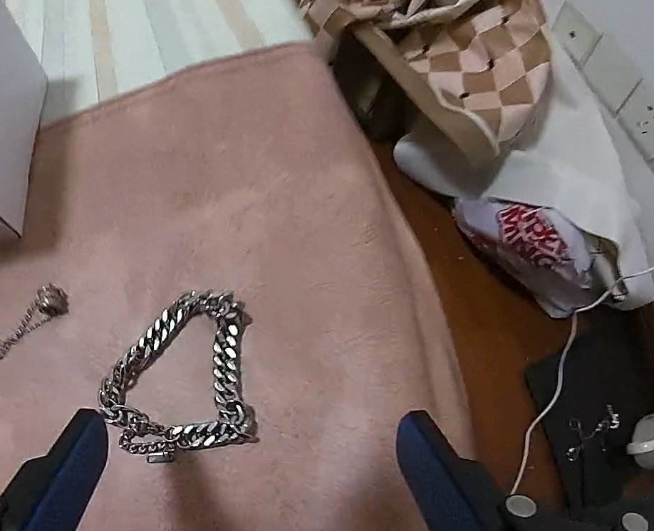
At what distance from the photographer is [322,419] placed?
0.475ft

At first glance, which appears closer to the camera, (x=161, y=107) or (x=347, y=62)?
(x=161, y=107)

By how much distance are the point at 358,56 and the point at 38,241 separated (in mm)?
544

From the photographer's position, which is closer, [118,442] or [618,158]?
[118,442]

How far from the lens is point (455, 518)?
0.078 m

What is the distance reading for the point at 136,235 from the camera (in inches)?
6.68

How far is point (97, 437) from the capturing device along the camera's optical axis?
0.091 metres

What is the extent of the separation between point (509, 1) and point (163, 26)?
53.0cm

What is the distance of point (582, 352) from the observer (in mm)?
584

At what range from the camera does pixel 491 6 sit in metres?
0.539

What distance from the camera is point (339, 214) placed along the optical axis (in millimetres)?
178

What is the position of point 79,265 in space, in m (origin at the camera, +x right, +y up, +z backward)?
(-0.103, 0.001, -0.163)

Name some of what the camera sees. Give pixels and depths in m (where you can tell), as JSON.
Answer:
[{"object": "heavy silver link bracelet", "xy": [184, 371]}, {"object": "pink cloth", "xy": [255, 215], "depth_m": 0.176}]

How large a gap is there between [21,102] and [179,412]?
0.578 feet

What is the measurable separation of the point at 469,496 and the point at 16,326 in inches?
6.98

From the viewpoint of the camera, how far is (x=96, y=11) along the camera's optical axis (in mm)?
240

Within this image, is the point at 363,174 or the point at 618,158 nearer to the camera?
the point at 363,174

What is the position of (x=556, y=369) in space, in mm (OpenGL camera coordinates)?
(347, -144, -578)
